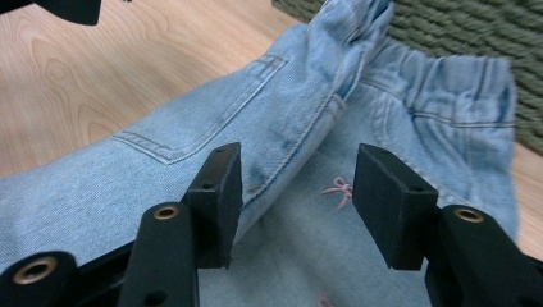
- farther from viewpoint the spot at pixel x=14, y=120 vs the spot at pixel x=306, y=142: the spot at pixel x=14, y=120
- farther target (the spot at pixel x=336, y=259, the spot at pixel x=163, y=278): the spot at pixel x=336, y=259
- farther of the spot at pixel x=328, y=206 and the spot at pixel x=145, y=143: the spot at pixel x=328, y=206
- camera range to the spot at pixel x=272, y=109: 133 mm
